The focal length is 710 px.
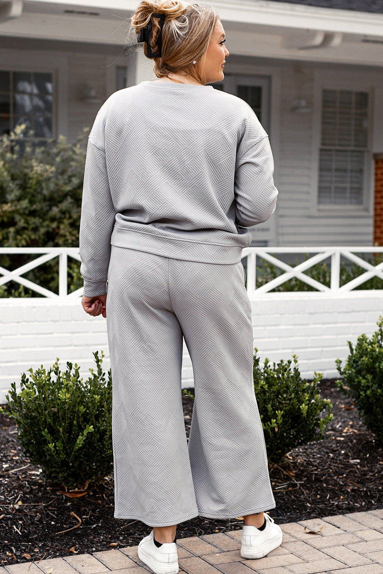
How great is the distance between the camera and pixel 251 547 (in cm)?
272

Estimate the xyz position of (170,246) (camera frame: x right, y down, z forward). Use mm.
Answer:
(-71, -137, 2395)

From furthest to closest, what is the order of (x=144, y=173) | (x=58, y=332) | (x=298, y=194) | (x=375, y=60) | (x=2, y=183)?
(x=298, y=194), (x=375, y=60), (x=2, y=183), (x=58, y=332), (x=144, y=173)

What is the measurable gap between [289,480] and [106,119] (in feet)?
7.16

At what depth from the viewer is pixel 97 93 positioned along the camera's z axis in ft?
30.1

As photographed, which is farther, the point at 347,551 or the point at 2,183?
the point at 2,183

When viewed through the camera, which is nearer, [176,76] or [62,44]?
[176,76]

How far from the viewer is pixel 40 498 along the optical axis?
3373 millimetres

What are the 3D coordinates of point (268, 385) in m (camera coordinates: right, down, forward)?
(0.40, 0.52, 3.71)

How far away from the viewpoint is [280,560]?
8.95 feet

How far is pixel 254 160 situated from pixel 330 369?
150 inches

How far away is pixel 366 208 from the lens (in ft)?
35.7

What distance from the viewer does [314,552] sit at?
9.26 feet

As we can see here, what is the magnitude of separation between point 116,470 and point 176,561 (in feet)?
1.30

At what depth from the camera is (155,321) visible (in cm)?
248

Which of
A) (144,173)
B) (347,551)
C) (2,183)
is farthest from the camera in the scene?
(2,183)

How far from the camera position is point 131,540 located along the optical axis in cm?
298

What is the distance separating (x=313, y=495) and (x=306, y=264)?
8.62 ft

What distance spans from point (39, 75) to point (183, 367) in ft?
17.0

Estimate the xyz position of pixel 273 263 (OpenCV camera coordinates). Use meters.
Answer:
(0.67, -0.19, 5.75)

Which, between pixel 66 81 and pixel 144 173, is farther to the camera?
pixel 66 81

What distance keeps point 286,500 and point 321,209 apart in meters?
7.69

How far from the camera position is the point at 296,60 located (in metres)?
9.47
